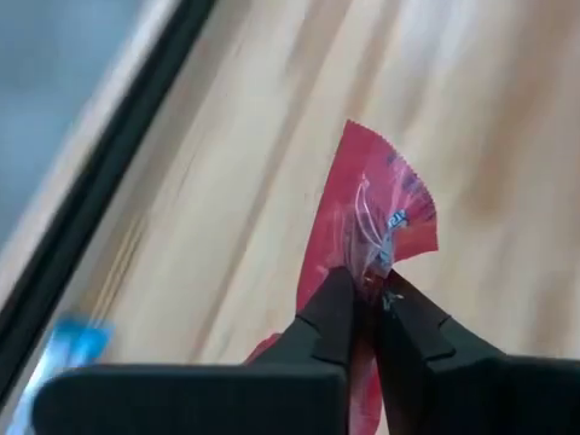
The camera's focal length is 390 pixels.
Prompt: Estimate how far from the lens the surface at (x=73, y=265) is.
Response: 26 cm.

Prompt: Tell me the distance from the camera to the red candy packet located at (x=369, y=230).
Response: 10 cm.

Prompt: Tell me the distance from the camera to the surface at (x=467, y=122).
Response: 32 cm.

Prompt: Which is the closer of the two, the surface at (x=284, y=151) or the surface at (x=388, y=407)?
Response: The surface at (x=388, y=407).

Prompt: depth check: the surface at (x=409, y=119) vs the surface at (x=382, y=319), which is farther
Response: The surface at (x=409, y=119).

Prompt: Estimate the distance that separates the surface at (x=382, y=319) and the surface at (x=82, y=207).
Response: 24 cm.

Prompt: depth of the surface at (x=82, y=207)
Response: 26 cm.

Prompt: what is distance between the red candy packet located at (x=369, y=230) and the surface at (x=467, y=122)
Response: 26 cm.

